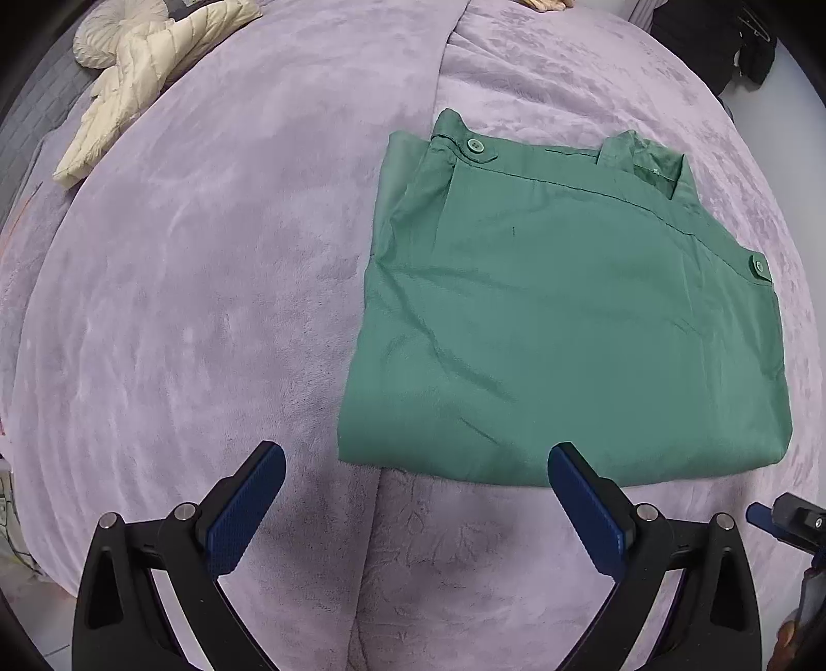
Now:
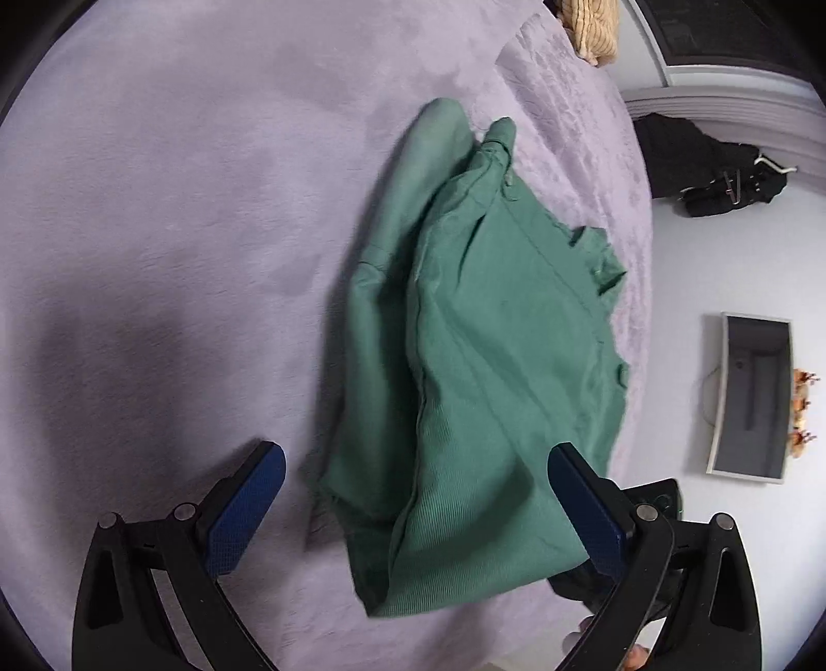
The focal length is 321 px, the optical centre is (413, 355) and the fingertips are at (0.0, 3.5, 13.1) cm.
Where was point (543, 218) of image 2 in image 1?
[544, 155]
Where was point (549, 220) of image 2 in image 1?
[557, 154]
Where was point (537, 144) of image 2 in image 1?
[517, 106]
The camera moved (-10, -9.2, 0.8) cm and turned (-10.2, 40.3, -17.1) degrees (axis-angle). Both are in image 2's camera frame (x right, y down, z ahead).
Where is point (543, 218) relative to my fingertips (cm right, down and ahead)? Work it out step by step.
In image 1: (544, 155)
Lens distortion: too large to triangulate
Depth ≈ 21.5 cm
Right of the camera ≈ 9.9 cm
Down from the camera ≈ -10.5 cm
From the fingertips = (right, down, depth) - fingertips = (9.9, -10.5, 21.5) - (0.0, 3.5, 13.1) = (9.9, -14.0, 8.4) cm
Between the fingers? no
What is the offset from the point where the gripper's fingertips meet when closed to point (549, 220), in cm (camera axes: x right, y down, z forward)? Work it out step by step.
In image 1: (557, 154)
Lens distortion: too large to triangulate
Depth ≈ 22.3 cm
Right of the camera ≈ 10.8 cm
Down from the camera ≈ -10.8 cm
From the fingertips = (right, down, depth) - fingertips = (10.8, -10.8, 22.3) - (0.0, 3.5, 13.1) = (10.8, -14.3, 9.2) cm
Between the fingers? no
